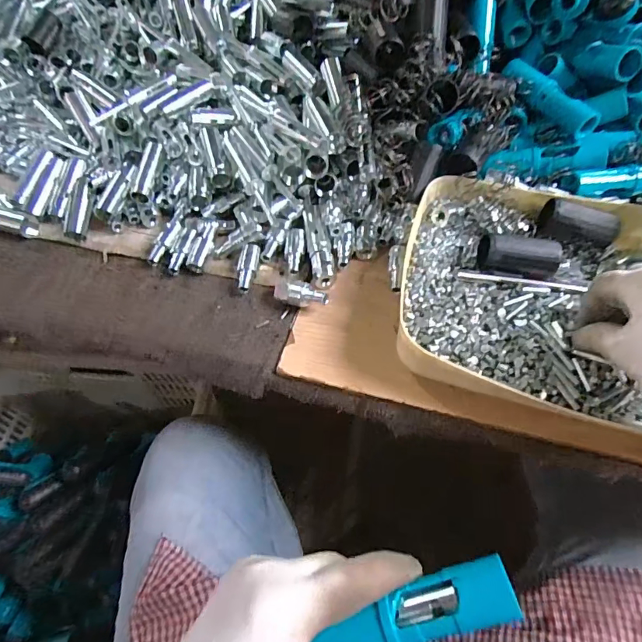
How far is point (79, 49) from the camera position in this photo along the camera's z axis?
0.645 m

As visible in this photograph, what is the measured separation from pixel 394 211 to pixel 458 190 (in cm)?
6.5

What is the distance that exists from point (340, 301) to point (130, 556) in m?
0.335

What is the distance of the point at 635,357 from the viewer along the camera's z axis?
0.278m

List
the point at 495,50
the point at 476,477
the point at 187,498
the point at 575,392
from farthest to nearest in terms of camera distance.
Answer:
the point at 476,477 → the point at 495,50 → the point at 187,498 → the point at 575,392

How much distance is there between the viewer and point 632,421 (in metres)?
0.307

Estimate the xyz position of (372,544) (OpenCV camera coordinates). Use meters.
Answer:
(0.095, 0.410, 0.808)

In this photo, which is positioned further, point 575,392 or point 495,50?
point 495,50

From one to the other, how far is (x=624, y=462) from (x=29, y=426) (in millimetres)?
930

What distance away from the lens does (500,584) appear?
0.225 metres

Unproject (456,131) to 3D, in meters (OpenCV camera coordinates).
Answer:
(0.134, -0.187, 0.434)

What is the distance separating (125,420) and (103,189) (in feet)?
1.626

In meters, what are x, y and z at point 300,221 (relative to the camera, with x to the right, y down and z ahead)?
(-0.022, -0.107, 0.474)

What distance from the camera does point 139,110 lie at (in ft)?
1.749

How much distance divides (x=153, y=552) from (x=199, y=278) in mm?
266

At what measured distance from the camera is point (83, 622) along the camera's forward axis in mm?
615

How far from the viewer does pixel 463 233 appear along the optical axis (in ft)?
1.398

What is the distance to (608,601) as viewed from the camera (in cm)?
39.7

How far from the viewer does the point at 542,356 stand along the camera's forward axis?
1.095 feet

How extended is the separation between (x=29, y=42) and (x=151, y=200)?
37.3cm

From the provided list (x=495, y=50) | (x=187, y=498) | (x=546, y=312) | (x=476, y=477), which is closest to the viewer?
(x=546, y=312)

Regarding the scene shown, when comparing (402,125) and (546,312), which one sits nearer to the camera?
(546,312)

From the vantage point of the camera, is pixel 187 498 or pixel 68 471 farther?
pixel 68 471
